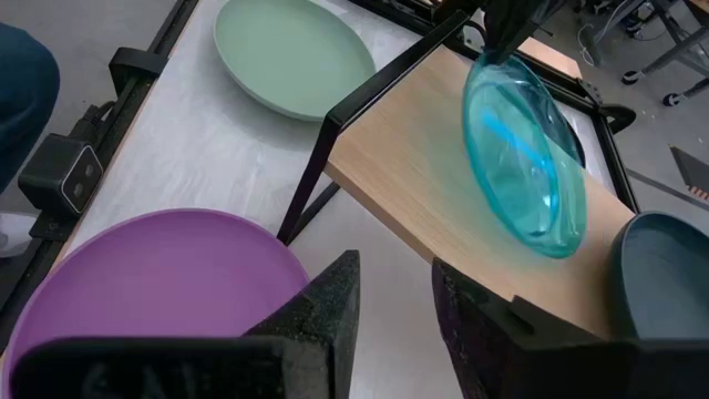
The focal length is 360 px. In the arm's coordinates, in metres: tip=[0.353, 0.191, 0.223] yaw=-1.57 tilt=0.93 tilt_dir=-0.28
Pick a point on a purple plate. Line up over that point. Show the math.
Purple plate: at (185, 273)
Where the gripper would land: (277, 351)
Offset right in the image ≈ -0.079 m
Offset up in the image ≈ 0.053 m
Image right, in the arm's axes = (cos(yaw), sin(yaw)) = (cos(-1.57), sin(-1.57)) = (0.001, -1.000)
Image up, in the arm's axes = (-sin(yaw), cos(yaw)) = (1.000, 0.001)
Move = offset right × image right + offset up × image up = -0.079 × (0.001, -1.000) + 0.053 × (1.000, 0.001) = (0.053, 0.079) m
Goal = tip + move = (0.353, 0.191) + (0.053, 0.079) = (0.406, 0.270) m
Length of the move = √(0.053² + 0.079²) = 0.095 m
Lined up already (within 0.02 m)? 0.095 ≥ 0.02, so no
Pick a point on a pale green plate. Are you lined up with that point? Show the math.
Pale green plate: at (296, 57)
Where the gripper would land: (277, 351)
Offset right in the image ≈ -0.015 m, after correcting for the viewing angle (in raw pixels, the point is right of the landing spot)
Offset up in the image ≈ 0.335 m
Image right, in the arm's axes = (cos(yaw), sin(yaw)) = (cos(-1.57), sin(-1.57)) = (0.001, -1.000)
Image up, in the arm's axes = (-sin(yaw), cos(yaw)) = (1.000, 0.001)
Move = offset right × image right + offset up × image up = -0.015 × (0.001, -1.000) + 0.335 × (1.000, 0.001) = (0.335, 0.015) m
Goal = tip + move = (0.353, 0.191) + (0.335, 0.015) = (0.688, 0.206) m
Length of the move = √(0.335² + 0.015²) = 0.335 m
Lined up (within 0.02 m)? 0.335 ≥ 0.02, so no
